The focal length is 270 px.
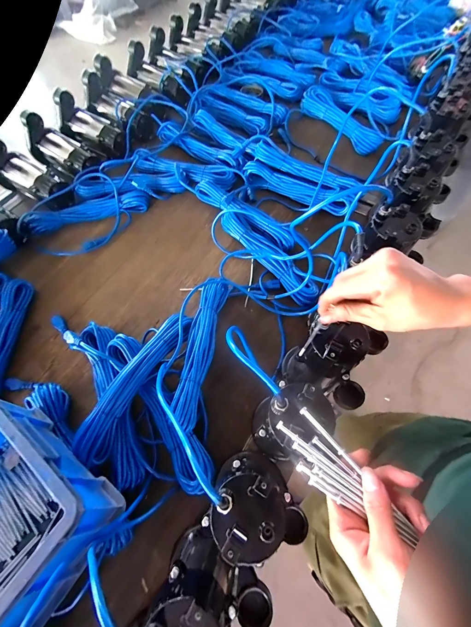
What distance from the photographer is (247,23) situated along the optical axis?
4.188 feet

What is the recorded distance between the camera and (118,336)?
1.967 feet

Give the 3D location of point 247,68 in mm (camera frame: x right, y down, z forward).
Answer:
(52, -1040, 1162)

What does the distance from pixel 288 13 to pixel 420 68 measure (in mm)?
811

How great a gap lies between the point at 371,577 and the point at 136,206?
0.908m

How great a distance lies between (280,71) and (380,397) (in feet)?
5.019

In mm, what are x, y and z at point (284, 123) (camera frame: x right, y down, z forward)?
(180, -704, 1014)

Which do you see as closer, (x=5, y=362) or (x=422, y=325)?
(x=422, y=325)

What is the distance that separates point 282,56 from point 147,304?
1283 millimetres

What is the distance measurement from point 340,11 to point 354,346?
182.1 cm

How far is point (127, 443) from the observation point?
52.4 centimetres

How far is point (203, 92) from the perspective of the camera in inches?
41.87

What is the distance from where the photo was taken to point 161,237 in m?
0.845

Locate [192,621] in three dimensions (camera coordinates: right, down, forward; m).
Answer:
(-0.042, 0.300, 0.266)

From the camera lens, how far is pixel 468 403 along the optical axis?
143.7cm

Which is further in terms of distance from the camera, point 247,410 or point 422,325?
point 247,410

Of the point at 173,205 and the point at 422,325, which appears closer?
the point at 422,325

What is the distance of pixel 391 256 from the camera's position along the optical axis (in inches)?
10.32

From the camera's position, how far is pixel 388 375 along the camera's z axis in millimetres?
1360

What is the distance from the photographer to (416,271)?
0.261m

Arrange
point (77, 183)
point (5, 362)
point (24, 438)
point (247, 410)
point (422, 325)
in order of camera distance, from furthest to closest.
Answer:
point (77, 183) > point (5, 362) > point (247, 410) > point (24, 438) > point (422, 325)

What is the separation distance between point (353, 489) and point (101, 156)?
117.3 centimetres

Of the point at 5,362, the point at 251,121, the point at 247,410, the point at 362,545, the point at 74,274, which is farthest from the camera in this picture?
the point at 251,121
